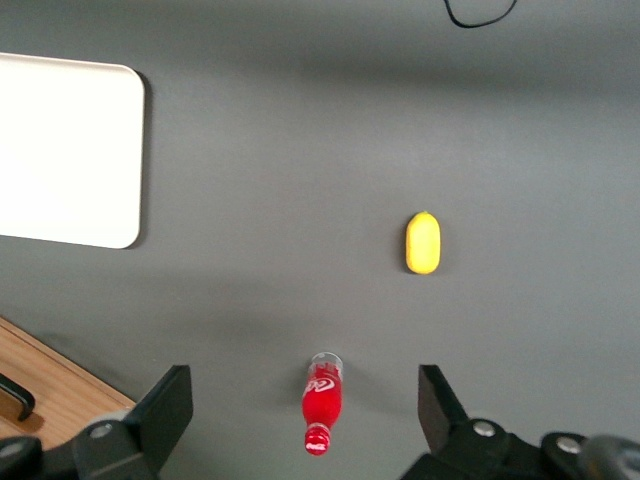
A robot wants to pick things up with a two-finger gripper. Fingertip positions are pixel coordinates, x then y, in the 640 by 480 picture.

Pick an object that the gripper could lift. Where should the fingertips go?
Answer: [[397, 242], [443, 241]]

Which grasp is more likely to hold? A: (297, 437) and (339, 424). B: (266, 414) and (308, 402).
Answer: A

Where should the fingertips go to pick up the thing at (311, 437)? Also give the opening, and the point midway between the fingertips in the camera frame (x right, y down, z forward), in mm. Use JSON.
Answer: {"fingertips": [[285, 427], [350, 430]], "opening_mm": 74, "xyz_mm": [-7, 218, 443]}

